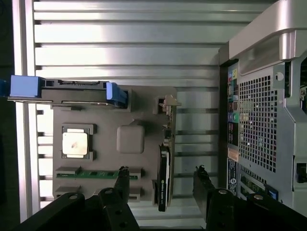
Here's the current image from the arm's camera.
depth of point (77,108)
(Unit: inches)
12.8 in or so.
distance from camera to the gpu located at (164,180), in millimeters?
About 268 mm from the camera.
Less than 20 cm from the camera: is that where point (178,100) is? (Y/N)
N.
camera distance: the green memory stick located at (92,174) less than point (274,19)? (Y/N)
N.
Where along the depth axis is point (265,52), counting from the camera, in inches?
It's 8.8 in away.
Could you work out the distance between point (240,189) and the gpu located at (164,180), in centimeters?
Roughly 15.4 cm.
